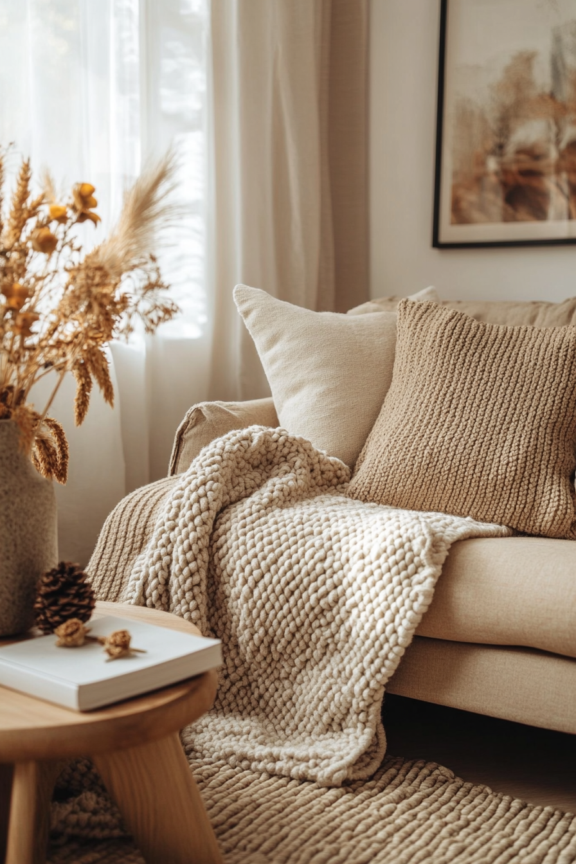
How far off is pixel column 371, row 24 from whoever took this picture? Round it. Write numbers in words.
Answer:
three hundred seventy-three centimetres
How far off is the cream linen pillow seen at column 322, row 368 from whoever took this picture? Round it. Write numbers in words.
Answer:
two hundred eighty-eight centimetres
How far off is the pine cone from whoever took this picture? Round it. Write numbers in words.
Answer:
one hundred ninety-five centimetres
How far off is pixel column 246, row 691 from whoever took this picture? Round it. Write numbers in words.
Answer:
two hundred forty-six centimetres
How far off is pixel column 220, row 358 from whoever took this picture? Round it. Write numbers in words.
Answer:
three hundred fifty-seven centimetres
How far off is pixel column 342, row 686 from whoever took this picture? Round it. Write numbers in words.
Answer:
two hundred thirty-four centimetres
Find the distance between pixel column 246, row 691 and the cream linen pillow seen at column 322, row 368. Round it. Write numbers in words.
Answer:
seventy-six centimetres
